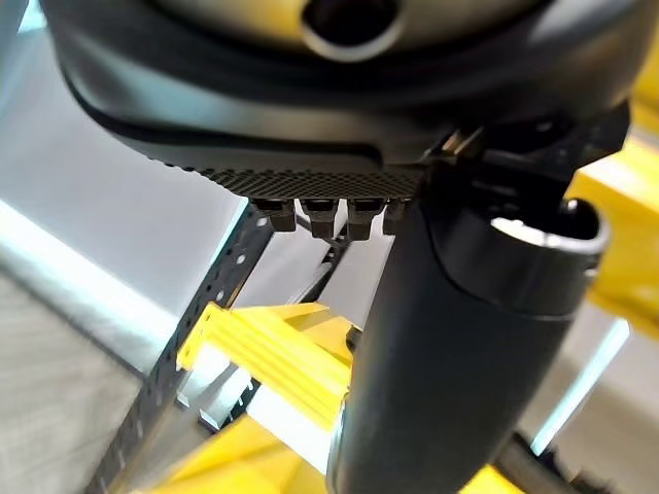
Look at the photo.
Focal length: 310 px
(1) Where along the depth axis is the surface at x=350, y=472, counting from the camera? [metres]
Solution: 0.101 metres.
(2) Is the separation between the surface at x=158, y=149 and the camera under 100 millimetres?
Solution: Yes.
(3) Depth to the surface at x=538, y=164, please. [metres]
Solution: 0.062 metres.
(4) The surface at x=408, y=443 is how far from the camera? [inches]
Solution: 3.5 inches.
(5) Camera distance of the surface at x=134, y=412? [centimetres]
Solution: 50.5 centimetres.
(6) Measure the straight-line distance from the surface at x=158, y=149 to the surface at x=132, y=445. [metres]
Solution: 0.613 metres.
